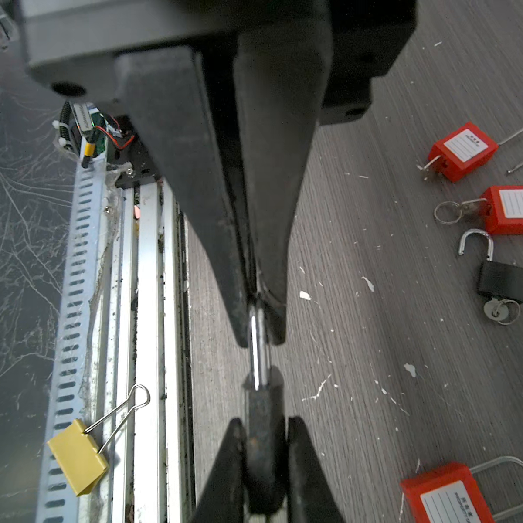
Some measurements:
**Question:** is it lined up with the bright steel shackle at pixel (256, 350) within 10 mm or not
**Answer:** No.

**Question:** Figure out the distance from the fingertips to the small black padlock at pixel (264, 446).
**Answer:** 0.8 in away.

